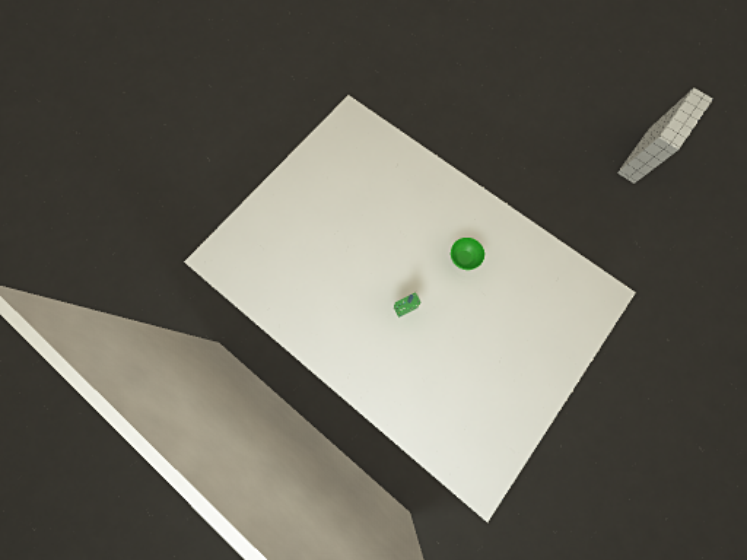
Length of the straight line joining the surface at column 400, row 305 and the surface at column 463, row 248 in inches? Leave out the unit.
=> 10.7
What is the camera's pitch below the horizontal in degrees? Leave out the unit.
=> 75
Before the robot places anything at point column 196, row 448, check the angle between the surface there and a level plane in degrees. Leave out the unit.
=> 90
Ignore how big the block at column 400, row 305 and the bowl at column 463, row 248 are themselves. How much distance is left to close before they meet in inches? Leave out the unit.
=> 5.8
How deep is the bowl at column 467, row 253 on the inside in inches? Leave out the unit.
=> 1.5
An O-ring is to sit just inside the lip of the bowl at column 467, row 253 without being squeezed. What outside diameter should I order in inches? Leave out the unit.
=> 3.6
